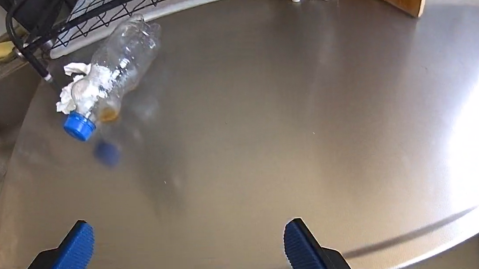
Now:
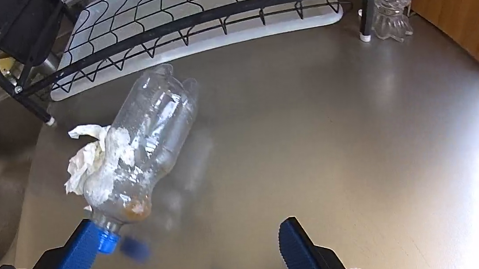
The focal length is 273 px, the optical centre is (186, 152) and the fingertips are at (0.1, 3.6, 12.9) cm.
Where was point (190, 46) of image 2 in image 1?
[159, 10]
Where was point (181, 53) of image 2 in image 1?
[152, 15]
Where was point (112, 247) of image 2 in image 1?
[88, 134]
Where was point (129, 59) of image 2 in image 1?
[114, 21]
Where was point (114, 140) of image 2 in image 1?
[98, 71]
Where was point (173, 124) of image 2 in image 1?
[141, 50]
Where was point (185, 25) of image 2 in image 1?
out of view
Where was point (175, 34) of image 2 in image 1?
out of view
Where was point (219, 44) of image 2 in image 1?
[180, 7]
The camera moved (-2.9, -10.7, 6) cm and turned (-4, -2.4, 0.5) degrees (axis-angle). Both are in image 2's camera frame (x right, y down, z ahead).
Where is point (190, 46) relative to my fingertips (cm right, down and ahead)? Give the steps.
In image 1: (159, 10)
Lens distortion: too large to triangulate
Depth by eye ≈ 25.4 cm
Right of the camera ≈ 0.4 cm
Down from the camera ≈ -10.4 cm
Offset = (right, down, depth) - fingertips = (0.4, -10.4, 25.4) - (0.1, 3.6, 12.9) = (0.3, -14.0, 12.5) cm
Between the fingers? no
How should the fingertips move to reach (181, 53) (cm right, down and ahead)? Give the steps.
In image 1: (152, 15)
Lens distortion: too large to triangulate
Depth by eye ≈ 26.0 cm
Right of the camera ≈ -0.5 cm
Down from the camera ≈ -9.8 cm
Offset = (right, down, depth) - fingertips = (-0.5, -9.8, 26.0) - (0.1, 3.6, 12.9) = (-0.6, -13.4, 13.1) cm
Between the fingers? no
